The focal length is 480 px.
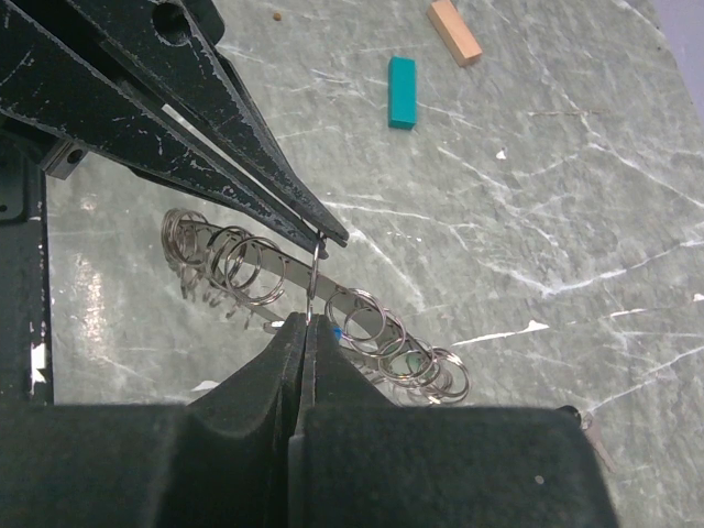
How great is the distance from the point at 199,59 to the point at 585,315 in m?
0.46

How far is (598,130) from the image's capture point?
543mm

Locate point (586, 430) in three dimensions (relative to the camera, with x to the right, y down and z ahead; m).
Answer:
(0.212, 0.151, 0.442)

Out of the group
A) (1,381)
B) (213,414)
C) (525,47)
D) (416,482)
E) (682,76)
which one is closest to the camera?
(416,482)

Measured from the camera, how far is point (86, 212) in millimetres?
393

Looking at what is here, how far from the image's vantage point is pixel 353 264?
0.43 m

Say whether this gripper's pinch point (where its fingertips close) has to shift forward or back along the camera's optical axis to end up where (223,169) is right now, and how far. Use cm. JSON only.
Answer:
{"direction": "back", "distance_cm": 2.3}

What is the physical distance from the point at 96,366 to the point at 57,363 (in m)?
0.03

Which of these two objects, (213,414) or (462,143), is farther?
(462,143)

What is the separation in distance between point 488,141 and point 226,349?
1.106 ft

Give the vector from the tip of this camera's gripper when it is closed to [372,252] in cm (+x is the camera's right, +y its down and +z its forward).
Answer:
(3.2, -2.9, 29.4)

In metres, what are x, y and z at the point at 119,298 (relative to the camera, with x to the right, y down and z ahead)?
(-0.191, 0.028, 0.381)

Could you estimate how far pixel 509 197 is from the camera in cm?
49.2

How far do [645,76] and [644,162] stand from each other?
0.12 meters

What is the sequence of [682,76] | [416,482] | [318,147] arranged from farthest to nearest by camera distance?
[682,76] > [318,147] > [416,482]

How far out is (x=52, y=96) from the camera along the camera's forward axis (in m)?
0.10

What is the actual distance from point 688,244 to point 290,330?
0.56 metres

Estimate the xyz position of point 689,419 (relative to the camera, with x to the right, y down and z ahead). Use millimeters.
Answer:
(322, 149, 471)

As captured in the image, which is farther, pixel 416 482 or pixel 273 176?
pixel 273 176

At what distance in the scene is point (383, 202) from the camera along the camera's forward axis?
0.46 meters

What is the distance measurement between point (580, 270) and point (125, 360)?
43.1 centimetres

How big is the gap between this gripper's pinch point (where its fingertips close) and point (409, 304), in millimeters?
297

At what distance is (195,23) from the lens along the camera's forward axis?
0.352 feet

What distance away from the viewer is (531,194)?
50.0 centimetres

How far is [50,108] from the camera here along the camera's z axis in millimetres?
97

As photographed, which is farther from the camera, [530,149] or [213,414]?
[530,149]

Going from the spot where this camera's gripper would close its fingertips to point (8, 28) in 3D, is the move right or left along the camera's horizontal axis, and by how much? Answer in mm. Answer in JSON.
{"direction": "left", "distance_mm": 50}
